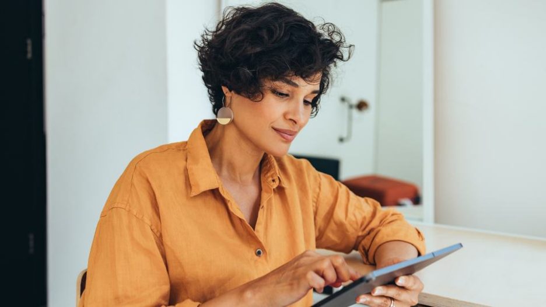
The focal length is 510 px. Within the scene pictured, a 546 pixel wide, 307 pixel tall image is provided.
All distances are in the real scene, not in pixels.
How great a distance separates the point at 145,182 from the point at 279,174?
0.38m

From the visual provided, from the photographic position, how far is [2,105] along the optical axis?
8.86 ft

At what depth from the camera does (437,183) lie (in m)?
2.18

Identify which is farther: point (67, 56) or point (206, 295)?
point (67, 56)

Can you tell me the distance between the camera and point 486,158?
6.77 feet

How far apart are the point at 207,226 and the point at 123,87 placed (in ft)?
3.95

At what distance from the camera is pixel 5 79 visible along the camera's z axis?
269 centimetres

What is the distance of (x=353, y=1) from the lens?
7.20ft

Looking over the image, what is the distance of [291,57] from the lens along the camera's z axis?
117cm

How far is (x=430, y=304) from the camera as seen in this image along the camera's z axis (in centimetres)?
132

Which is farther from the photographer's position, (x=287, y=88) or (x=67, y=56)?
(x=67, y=56)

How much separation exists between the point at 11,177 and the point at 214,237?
78.9 inches

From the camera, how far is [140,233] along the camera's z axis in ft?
3.53

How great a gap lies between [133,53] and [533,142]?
1628 mm

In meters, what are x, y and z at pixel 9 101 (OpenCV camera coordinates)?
(-1.39, -0.27, 2.70)

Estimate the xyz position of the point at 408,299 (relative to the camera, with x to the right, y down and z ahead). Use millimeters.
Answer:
(289, 312, 1093)

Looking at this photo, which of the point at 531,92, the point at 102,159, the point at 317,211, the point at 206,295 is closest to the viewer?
the point at 206,295

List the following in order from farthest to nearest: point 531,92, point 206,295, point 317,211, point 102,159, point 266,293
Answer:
point 102,159 → point 531,92 → point 317,211 → point 206,295 → point 266,293

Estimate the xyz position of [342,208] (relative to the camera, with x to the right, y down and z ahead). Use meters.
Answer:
(0.21, 0.16, 1.53)

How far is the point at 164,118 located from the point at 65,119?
685mm

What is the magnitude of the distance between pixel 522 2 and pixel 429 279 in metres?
1.18

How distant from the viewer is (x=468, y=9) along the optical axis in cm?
207

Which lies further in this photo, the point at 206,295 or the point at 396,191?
the point at 396,191
